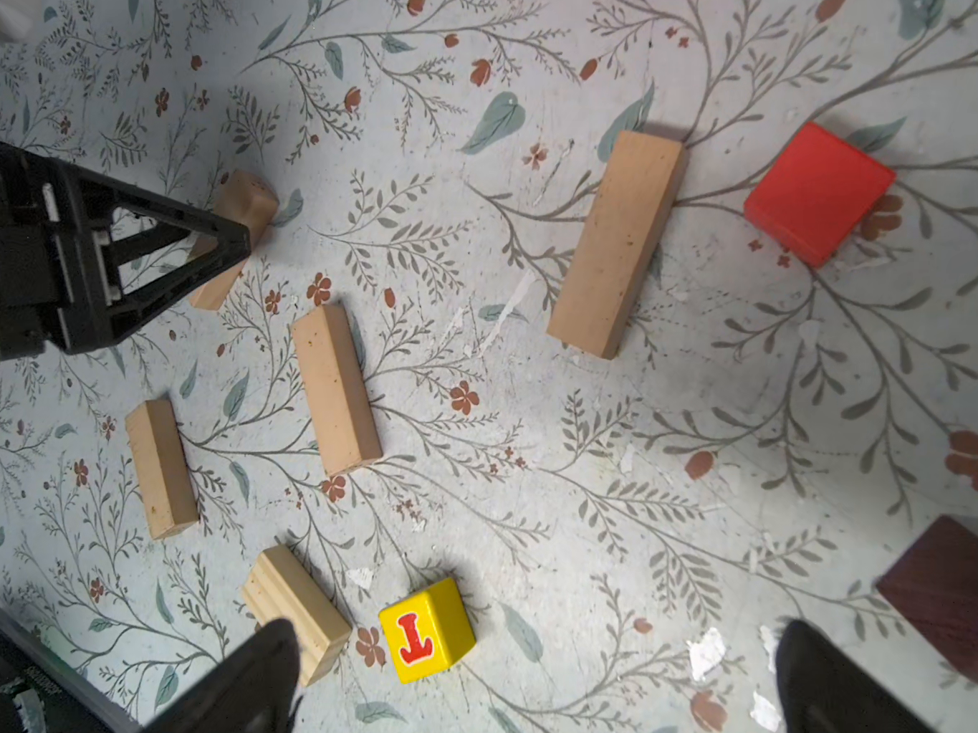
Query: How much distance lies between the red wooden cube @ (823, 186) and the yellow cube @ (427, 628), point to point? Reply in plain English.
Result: A string stretched from the red wooden cube @ (823, 186) to the yellow cube @ (427, 628) would measure 20.6 cm.
